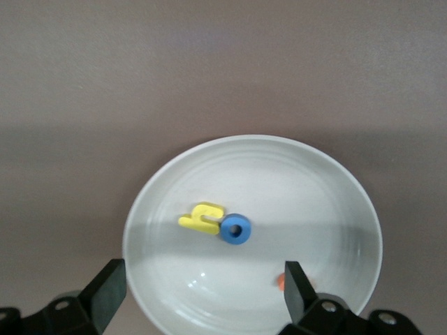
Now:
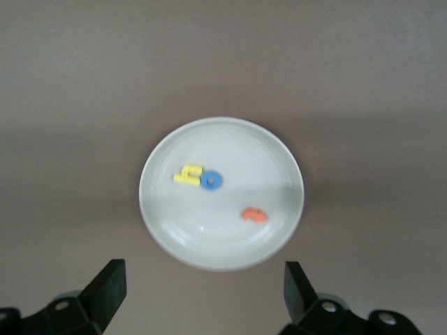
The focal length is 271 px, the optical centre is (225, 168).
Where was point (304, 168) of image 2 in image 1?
[379, 218]
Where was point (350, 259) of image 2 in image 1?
out of view
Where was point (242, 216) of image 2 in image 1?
[277, 282]
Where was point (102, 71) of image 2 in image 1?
[81, 51]
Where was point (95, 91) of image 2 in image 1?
[68, 80]
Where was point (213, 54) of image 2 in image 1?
[256, 35]
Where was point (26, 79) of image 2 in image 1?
out of view
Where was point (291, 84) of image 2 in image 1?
[374, 90]
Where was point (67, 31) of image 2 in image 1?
out of view
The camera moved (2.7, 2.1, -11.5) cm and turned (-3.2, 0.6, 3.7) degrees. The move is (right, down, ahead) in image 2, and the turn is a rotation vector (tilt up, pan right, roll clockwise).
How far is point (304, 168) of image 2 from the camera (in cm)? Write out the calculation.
Match in image 1: (379, 218)
Lens distortion: small
Without the rotation = (379, 218) rotated by (3.2, -0.6, -3.7) degrees = (376, 192)
Parallax in x = 376 − 304 = 72 px
Pixels from centre = 376 − 225 = 151 px
Depth = (focal length × move right − pixels from centre × move ahead) ÷ parallax = (271 × 2.7 − 151 × (-11.5)) ÷ 72 = (731.7 − (-1736.5)) ÷ 72 = 2468.2 ÷ 72 = 34.3 cm
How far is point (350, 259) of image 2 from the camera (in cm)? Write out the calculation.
Match in image 1: out of view, so can't triangulate
Depth by eye ≈ 37.7 cm
